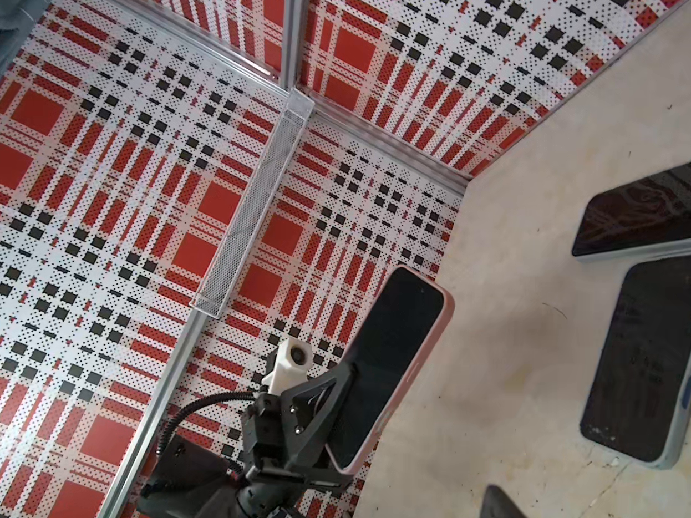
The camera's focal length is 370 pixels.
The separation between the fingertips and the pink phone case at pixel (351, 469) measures 20.2 centimeters.
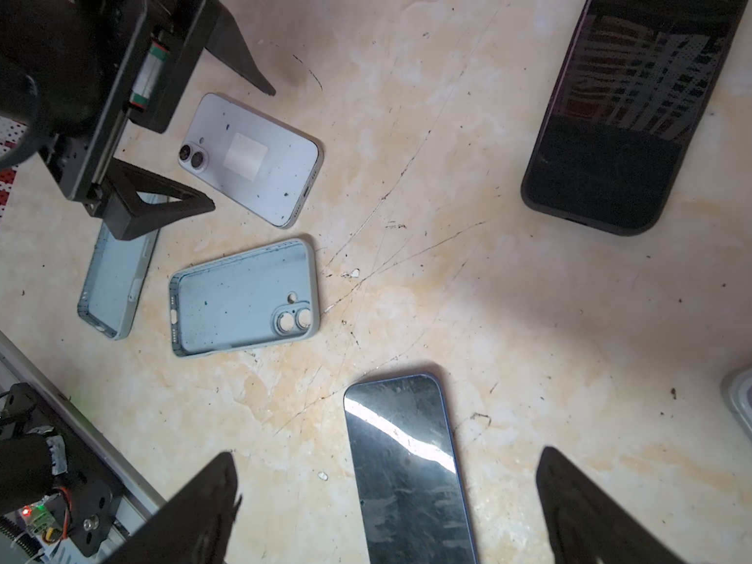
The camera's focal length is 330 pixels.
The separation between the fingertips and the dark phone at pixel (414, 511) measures 14.4 centimeters.
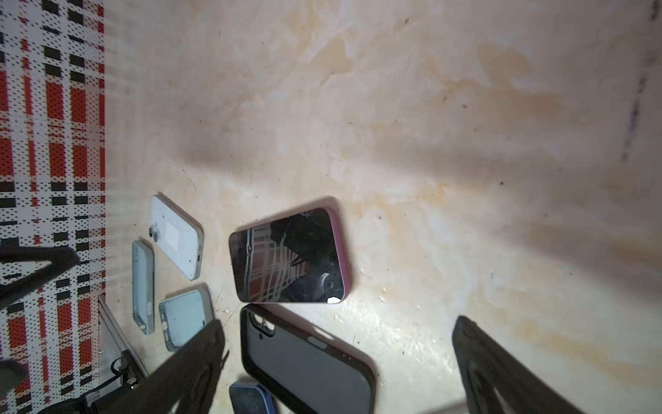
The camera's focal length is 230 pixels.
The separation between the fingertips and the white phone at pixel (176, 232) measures 32.2 centimeters.
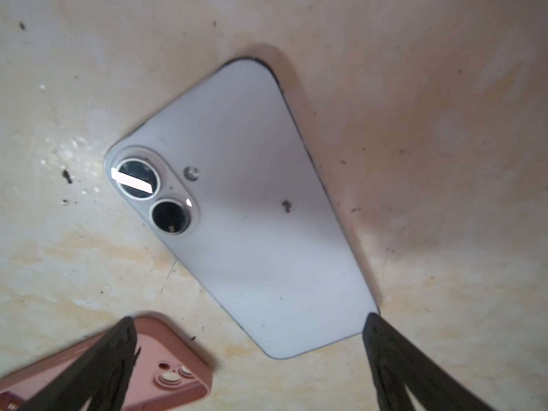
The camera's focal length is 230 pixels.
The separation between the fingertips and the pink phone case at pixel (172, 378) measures 10.9 centimeters.
